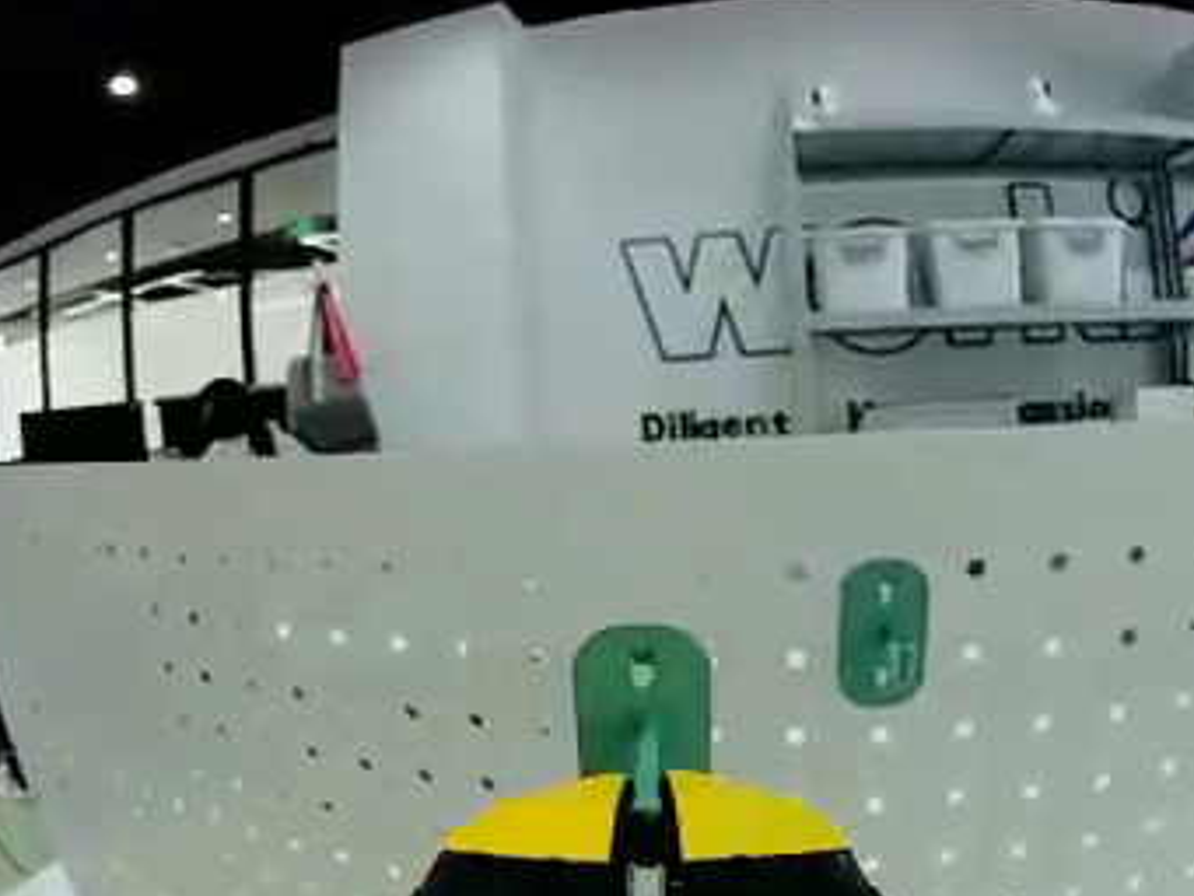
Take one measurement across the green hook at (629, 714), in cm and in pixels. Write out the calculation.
Actual span ≈ 2.4 cm
Endpoints: (575, 714), (712, 714)
Span in the image = 712 − 575 = 137 px
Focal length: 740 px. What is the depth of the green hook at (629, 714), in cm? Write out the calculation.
Distance from the camera = focal length × actual span / span in the image = 740 × 2.4 / 137 = 13.0 cm
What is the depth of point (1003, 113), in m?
1.863
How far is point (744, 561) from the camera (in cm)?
20.5
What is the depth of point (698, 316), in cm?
263.5
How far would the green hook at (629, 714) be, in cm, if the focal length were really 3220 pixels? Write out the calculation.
Distance from the camera = focal length × actual span / span in the image = 3220 × 2.4 / 137 = 56.4 cm
